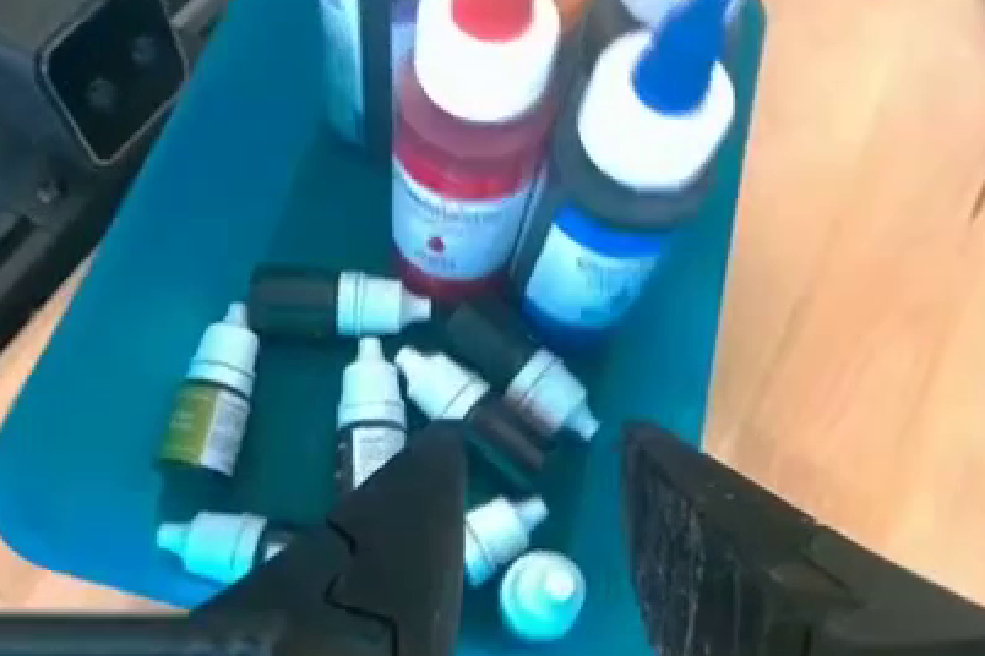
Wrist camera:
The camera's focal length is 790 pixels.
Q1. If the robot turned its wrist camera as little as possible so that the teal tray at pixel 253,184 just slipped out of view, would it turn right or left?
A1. right

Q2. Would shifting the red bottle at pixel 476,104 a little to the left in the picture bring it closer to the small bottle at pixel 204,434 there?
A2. yes

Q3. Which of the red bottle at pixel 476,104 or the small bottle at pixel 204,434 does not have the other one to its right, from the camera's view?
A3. the red bottle

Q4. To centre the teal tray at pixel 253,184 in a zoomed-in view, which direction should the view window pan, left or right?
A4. left

